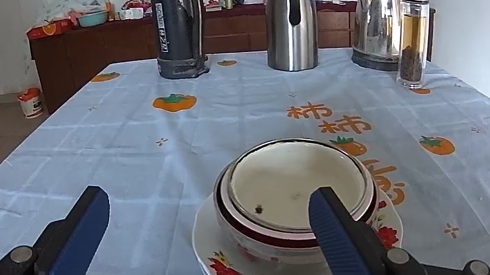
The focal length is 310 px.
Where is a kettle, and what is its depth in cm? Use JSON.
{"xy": [378, 23], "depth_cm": 67.8}
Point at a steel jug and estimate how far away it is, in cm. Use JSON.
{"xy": [291, 18], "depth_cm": 65.4}
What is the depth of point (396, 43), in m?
0.669
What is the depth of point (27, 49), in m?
3.060
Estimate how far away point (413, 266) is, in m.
0.063
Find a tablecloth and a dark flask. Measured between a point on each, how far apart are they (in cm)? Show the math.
Tablecloth: at (153, 164), depth ≈ 42.6 cm
Dark flask: at (176, 13), depth ≈ 70.4 cm
Offset across the image ≈ 29.5 cm
Depth offset = 70.4 - 42.6 = 27.8 cm
Distance = √(offset across the image² + depth offset²) = √(29.5² + 27.8²) = 40.5 cm
